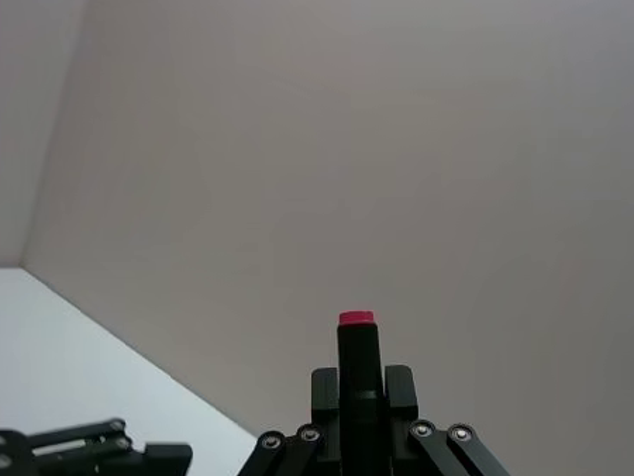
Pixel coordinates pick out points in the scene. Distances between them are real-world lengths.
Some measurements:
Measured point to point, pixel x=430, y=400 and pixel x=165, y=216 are 372 mm apart.
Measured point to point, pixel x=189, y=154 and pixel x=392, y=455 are 549 mm apart.
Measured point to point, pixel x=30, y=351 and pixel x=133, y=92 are 327 mm apart.
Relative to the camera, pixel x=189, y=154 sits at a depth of 643 mm.
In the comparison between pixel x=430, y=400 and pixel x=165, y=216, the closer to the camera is pixel x=430, y=400.
